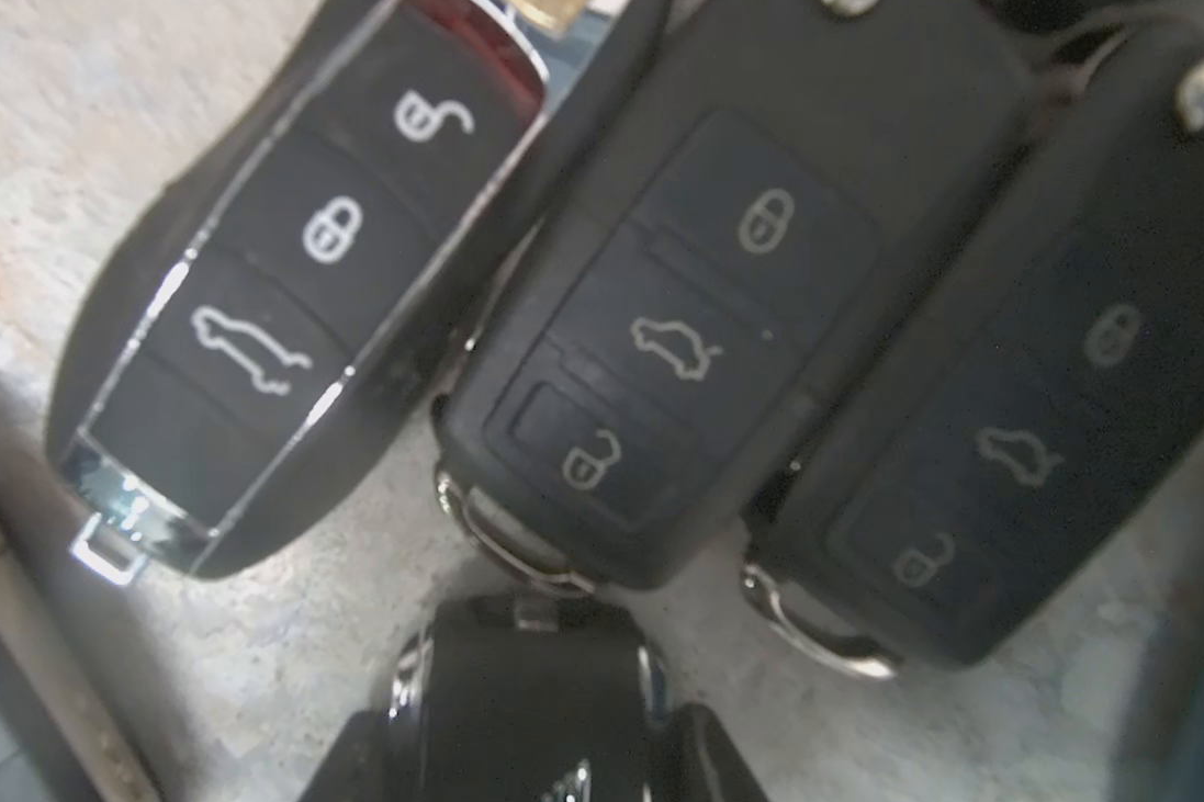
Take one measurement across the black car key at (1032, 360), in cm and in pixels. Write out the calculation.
Real size ~ 3.0 cm
Opposite edges: (935, 287), (1171, 464)
Size in pixels = sqrt((1171 - 935)**2 + (464 - 287)**2) = 295 px
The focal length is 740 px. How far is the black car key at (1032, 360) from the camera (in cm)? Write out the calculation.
Depth = focal length * real size / size in pixels = 740 * 3.0 / 295 = 7.5 cm
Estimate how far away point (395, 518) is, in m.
0.097
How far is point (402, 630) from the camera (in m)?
0.099
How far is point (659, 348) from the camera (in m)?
0.076
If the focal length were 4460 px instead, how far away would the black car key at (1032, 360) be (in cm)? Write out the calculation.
Depth = focal length * real size / size in pixels = 4460 * 3.0 / 295 = 45.4 cm
